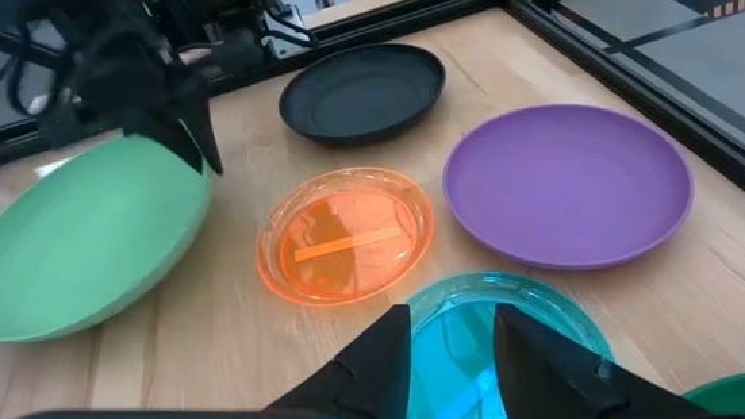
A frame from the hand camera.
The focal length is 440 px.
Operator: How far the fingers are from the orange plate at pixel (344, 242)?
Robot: about 0.285 metres
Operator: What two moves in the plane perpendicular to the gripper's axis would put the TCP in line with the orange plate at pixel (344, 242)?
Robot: 0.068 metres left, 0.078 metres down
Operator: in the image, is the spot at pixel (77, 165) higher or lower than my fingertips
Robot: higher
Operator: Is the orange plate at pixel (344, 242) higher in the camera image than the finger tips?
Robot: yes
